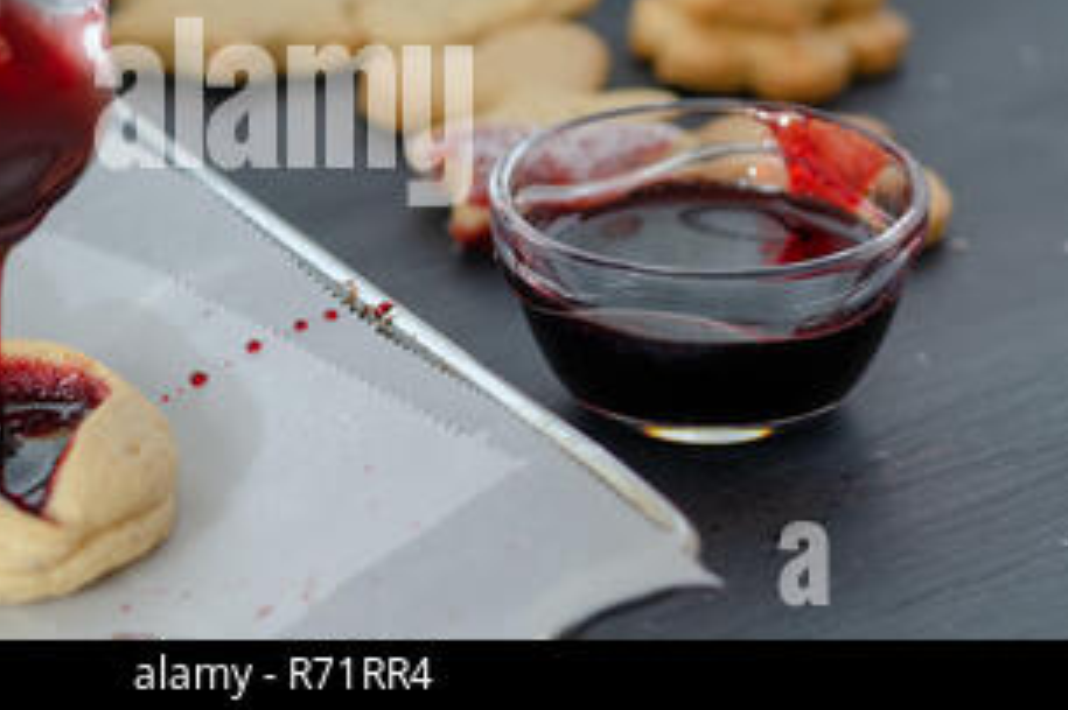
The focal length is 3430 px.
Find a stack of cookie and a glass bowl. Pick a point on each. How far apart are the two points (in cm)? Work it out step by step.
Stack of cookie: pixel (768, 5), depth ≈ 69.9 cm
Glass bowl: pixel (709, 260), depth ≈ 59.0 cm
Offset in the image plane ≈ 5.5 cm
Depth offset = 69.9 − 59.0 = 10.9 cm
Straight-line distance = √(offset in the image plane² + depth offset²) = √(5.5² + 10.9²) = 12.2 cm
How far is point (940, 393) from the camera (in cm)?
59.2
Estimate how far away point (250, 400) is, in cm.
57.7
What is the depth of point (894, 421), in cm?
58.4
